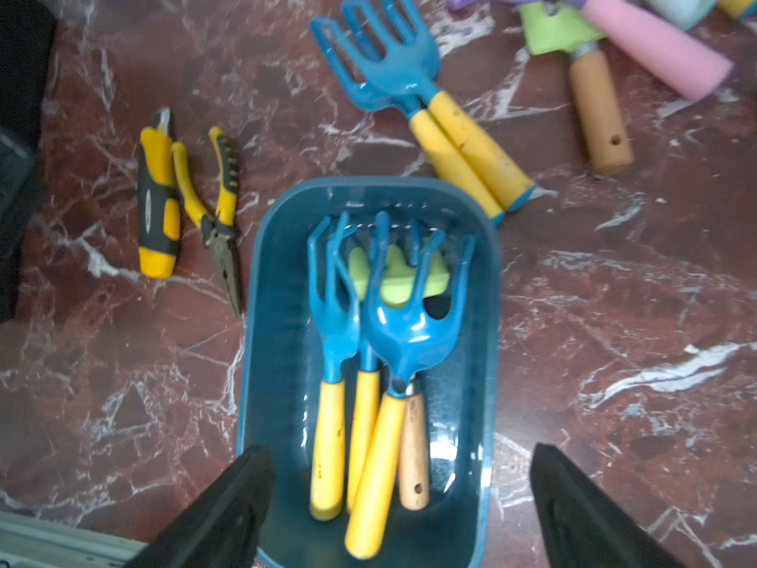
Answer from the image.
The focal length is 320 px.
### To look directly at the wooden handle at <592, 79>, should a person sharing the camera's viewpoint turn left or right?
(a) left (b) right
b

### Sorting detections by x descending, would the wooden handle at <592, 79> come before or after an object sitting exactly at the image centre?
(a) after (b) before
b

